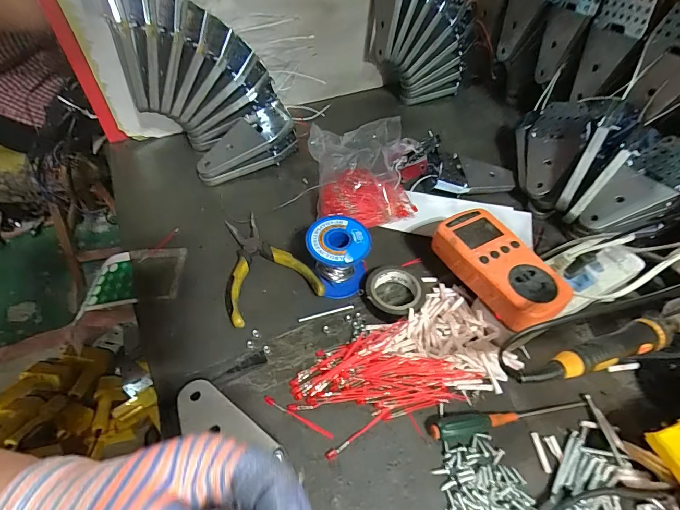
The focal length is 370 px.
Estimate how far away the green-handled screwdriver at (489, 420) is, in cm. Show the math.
Edge pixels: (431, 421), (583, 406)
Physical span across the view ≈ 12.9 cm
Span in pixels = √((583 - 431)² + (421 - 406)²) = 153 px
Distance = focal length × physical span / span in pixels = 370 × 12.9 / 153 = 31.2 cm
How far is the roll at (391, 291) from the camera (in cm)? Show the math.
Edge pixels: (364, 292), (425, 292)
Physical span across the view ≈ 6.3 cm
Span in pixels = 425 - 364 = 61 px
Distance = focal length × physical span / span in pixels = 370 × 6.3 / 61 = 38.2 cm
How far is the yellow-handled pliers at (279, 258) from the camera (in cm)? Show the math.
Edge pixels: (235, 226), (235, 328)
Physical span across the view ≈ 11.1 cm
Span in pixels = 328 - 226 = 102 px
Distance = focal length × physical span / span in pixels = 370 × 11.1 / 102 = 40.3 cm
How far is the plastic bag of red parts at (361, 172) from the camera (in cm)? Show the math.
Edge pixels: (370, 121), (369, 227)
Physical span across the view ≈ 13.4 cm
Span in pixels = √((370 - 369)² + (227 - 121)²) = 106 px
Distance = focal length × physical span / span in pixels = 370 × 13.4 / 106 = 46.8 cm
